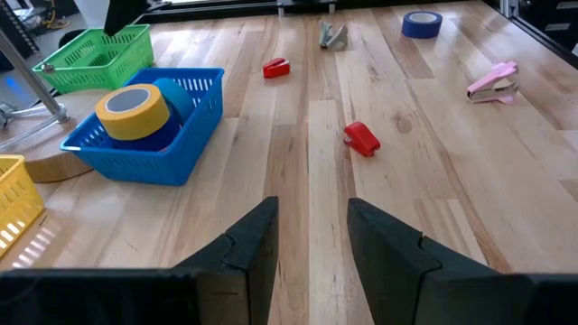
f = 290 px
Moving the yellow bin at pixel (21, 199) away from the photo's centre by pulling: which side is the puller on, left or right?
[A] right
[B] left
B

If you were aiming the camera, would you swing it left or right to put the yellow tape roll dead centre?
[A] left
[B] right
A

